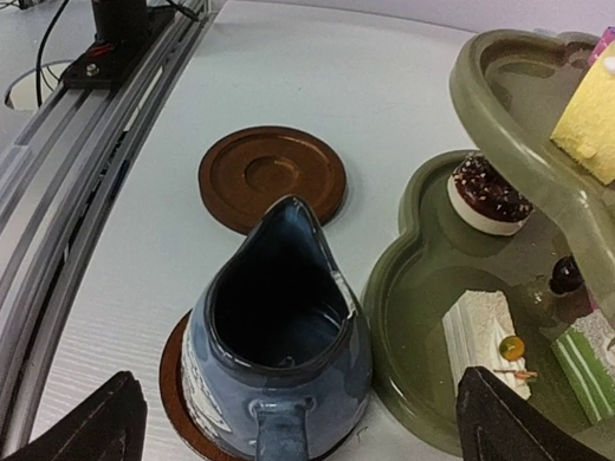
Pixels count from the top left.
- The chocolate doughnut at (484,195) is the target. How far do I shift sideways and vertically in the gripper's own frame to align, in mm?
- Right by 131 millimetres and down by 35 millimetres.
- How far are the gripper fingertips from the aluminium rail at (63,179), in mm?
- ~269 millimetres.
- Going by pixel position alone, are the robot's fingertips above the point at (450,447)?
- Yes.
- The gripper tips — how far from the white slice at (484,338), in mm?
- ~137 millimetres.
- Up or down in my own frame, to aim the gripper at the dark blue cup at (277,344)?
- Down.
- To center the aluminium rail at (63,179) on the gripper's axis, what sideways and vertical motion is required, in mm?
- Left by 183 millimetres and down by 27 millimetres.
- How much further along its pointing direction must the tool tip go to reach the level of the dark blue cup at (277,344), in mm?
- ~86 millimetres.
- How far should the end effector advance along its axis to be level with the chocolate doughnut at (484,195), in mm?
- ~179 millimetres.
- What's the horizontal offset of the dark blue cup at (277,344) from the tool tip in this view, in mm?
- Left by 12 millimetres.
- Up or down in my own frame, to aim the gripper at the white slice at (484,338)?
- Down.
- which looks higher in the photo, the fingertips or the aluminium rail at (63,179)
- The aluminium rail at (63,179).
